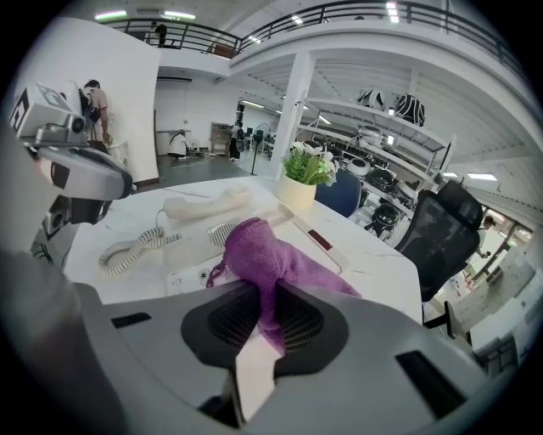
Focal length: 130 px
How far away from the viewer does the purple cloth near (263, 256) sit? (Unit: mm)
101
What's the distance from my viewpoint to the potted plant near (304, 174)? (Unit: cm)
35.2
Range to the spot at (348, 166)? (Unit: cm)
143.3
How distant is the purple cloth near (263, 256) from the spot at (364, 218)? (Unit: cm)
184.5
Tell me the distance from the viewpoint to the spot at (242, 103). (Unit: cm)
398.3
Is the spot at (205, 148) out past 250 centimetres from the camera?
Yes.
